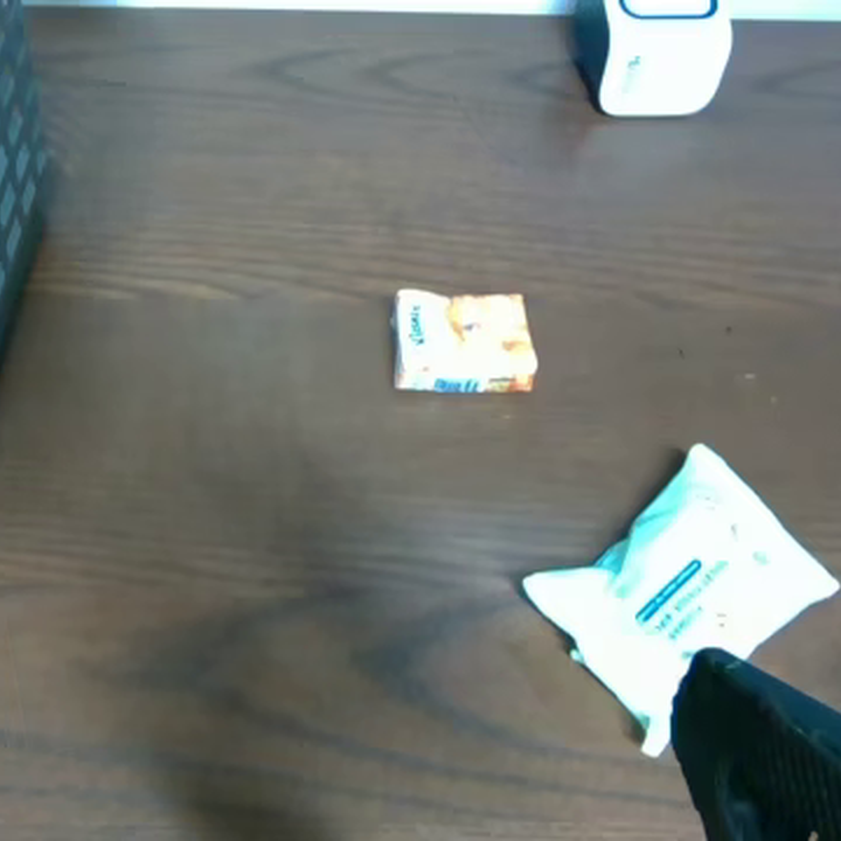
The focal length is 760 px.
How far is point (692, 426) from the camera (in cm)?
40.6
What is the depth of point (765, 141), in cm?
55.2
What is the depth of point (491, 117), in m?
0.561
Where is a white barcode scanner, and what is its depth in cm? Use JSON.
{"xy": [655, 43], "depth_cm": 51.6}
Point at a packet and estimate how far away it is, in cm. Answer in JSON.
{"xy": [702, 585], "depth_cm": 32.8}
